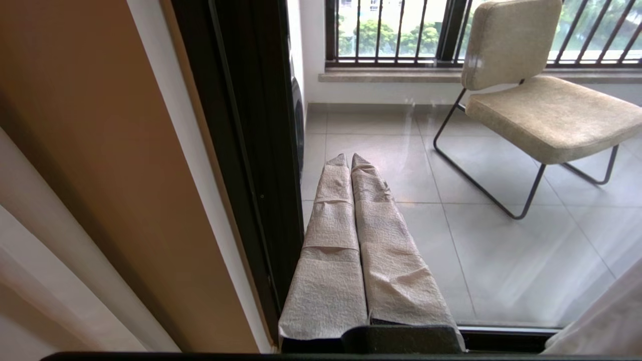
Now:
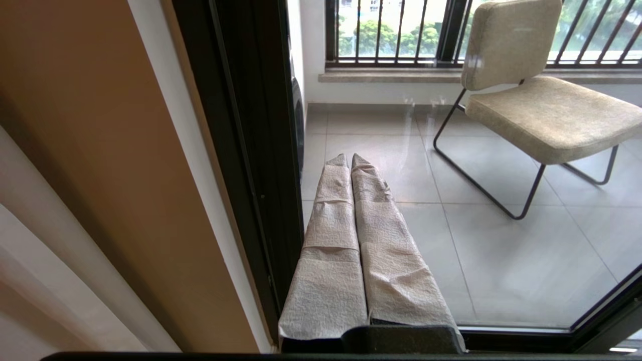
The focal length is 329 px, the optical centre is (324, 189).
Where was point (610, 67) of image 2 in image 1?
[610, 67]
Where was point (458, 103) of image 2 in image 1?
[458, 103]
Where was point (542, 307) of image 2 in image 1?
[542, 307]
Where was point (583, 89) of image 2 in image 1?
[583, 89]
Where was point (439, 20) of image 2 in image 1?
[439, 19]
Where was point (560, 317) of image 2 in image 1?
[561, 317]
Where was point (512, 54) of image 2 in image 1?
[512, 54]
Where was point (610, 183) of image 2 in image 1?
[610, 182]
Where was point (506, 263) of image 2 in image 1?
[506, 263]
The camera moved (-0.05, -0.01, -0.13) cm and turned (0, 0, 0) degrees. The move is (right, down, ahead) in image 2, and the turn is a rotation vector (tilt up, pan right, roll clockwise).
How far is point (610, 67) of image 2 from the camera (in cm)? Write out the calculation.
Match in image 1: (610, 67)
Lens distortion: small
With the camera's turn undone = (610, 67) rotated by (0, 0, 0) degrees = (610, 67)
Parallax in x = 610 - 610 = 0 px, too small to triangulate
Depth by eye ≈ 186.2 cm
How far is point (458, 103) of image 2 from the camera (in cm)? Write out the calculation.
Match in image 1: (458, 103)
Lens distortion: small
With the camera's turn undone = (458, 103) rotated by (0, 0, 0) degrees = (458, 103)
Parallax in x = 458 - 458 = 0 px, too small to triangulate
Depth by eye ≈ 160.3 cm
